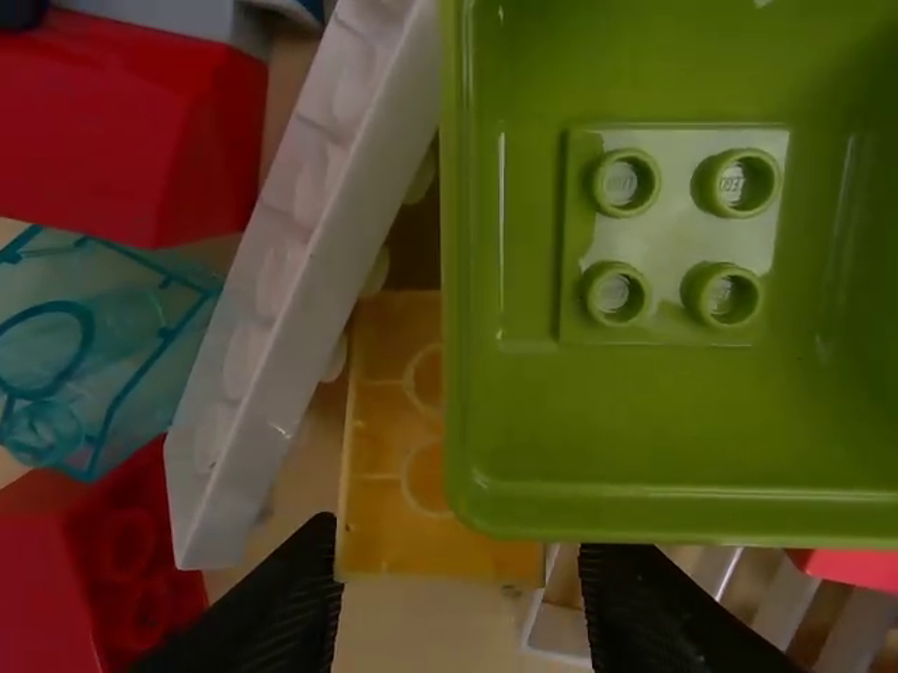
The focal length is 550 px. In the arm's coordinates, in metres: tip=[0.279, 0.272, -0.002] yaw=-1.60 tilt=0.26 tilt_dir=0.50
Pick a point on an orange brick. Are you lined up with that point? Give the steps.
Orange brick: pixel (386, 484)
Where the gripper would land: (463, 540)
Offset right in the picture ≈ -0.010 m
Offset up in the picture ≈ 0.015 m
Picture right, in the arm's axes = (cos(yaw), sin(yaw)) = (cos(-1.60), sin(-1.60)) = (-0.029, -1.000)
Picture up, in the arm's axes = (-sin(yaw), cos(yaw)) = (1.000, -0.029)
Move = offset right * picture right + offset up * picture up = -0.010 * (-0.029, -1.000) + 0.015 * (1.000, -0.029) = (0.015, 0.010) m
New position = tip + move = (0.279, 0.272) + (0.015, 0.010) = (0.294, 0.282) m
Length of the move = sqrt(0.015^2 + 0.010^2) = 0.018 m
Lined up (within 0.02 m)? 0.018 < 0.02, so yes
